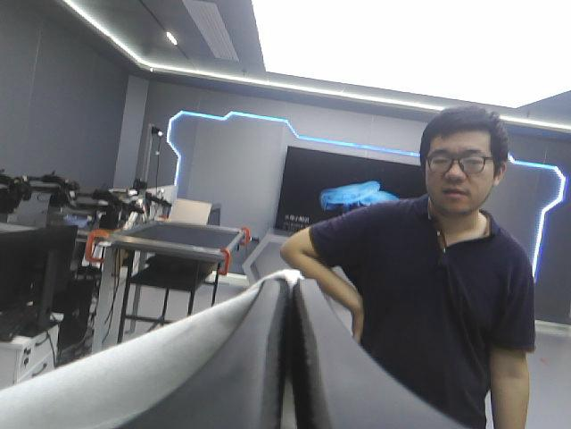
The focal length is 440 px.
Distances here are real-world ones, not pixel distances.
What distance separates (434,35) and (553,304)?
2.854m

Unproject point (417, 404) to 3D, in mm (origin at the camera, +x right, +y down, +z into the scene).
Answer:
(20, 31, 66)

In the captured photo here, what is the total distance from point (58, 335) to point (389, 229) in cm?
173.8

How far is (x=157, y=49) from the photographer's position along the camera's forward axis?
158.79 inches

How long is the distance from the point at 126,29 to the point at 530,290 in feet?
11.507

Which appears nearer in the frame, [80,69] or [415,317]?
[415,317]

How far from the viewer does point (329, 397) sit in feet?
0.220

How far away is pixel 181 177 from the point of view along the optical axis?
15.692 ft

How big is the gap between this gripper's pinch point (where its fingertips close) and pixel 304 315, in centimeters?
2.7

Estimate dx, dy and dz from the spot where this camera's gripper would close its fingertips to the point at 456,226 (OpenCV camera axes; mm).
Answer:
(438, 51, 1010)

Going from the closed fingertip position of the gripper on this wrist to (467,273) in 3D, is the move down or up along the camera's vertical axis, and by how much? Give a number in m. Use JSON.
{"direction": "down", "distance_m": 0.167}

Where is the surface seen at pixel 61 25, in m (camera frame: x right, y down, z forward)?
(-1.711, -1.289, 3.407)

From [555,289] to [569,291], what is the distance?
12.9 cm

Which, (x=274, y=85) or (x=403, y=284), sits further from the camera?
(x=274, y=85)

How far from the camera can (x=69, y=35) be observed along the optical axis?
11.565ft

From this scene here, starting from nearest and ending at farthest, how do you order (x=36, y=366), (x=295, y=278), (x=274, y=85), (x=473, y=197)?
(x=295, y=278)
(x=473, y=197)
(x=36, y=366)
(x=274, y=85)

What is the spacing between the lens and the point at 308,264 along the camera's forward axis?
130.9 cm

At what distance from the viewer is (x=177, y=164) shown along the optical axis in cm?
476.7

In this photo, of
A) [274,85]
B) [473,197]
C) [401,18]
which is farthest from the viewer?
[274,85]

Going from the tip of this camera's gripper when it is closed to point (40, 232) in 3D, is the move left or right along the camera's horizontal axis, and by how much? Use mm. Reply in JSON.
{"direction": "left", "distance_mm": 1027}

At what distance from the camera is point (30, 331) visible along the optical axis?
1.802 meters

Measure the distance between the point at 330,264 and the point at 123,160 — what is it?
3.936 metres

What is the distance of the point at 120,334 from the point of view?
233.7cm

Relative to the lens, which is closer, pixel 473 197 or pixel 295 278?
pixel 295 278

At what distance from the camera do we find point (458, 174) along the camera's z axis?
1060mm

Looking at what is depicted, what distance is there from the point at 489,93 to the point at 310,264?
3.200 m

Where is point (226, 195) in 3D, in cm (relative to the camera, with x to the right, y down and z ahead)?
(-63.4, 1.5, 478.1)
